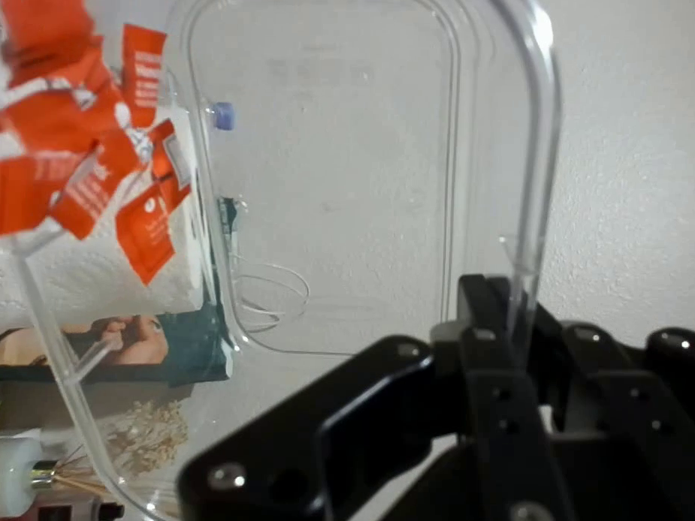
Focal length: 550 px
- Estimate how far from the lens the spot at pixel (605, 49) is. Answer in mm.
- 630 millimetres
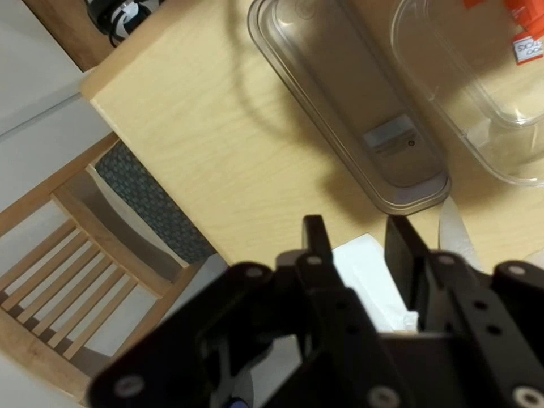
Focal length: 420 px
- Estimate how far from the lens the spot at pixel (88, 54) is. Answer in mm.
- 1359 millimetres
